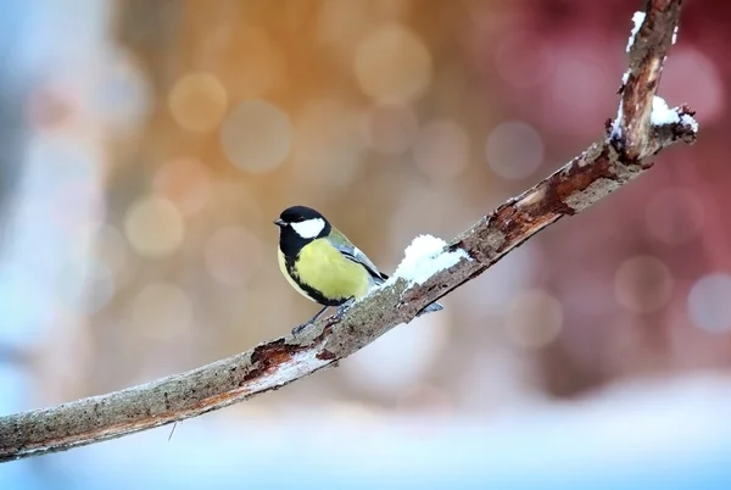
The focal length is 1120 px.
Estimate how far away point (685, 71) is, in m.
1.071
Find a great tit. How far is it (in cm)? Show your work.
Location: (324, 262)
Edges: (274, 221), (418, 315)
Apparent span = √((418 - 274)² + (315 - 221)²) = 172 px
True span ≈ 12.0 cm
Distance = focal length × true span / apparent span = 1120 × 12.0 / 172 = 78.1 cm
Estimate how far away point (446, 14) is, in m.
1.099
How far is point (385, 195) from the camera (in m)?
1.091
